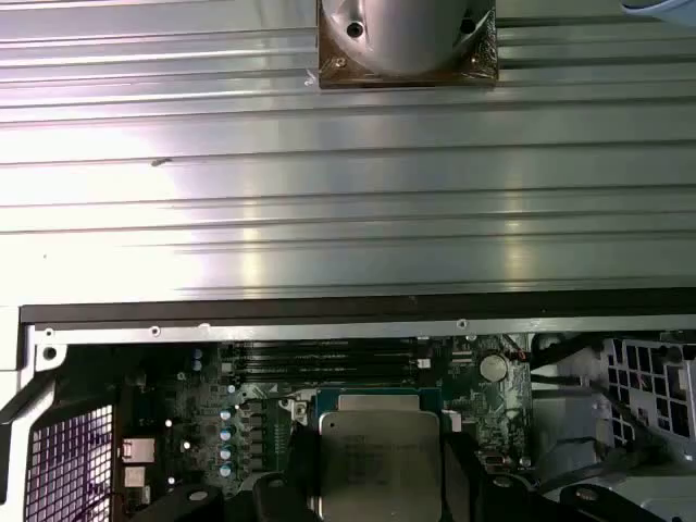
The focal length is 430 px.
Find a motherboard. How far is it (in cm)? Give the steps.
Location: (221, 410)
Edge pixels: (124, 429), (530, 392)
Span in pixels = sqrt((530 - 124)^2 + (429 - 392)^2) = 408 px
True span ≈ 30.8 cm
Depth = focal length * true span / span in pixels = 430 * 30.8 / 408 = 32.5 cm
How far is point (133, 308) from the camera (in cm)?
19.4
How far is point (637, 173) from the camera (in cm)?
36.8
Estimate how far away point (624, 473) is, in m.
0.247
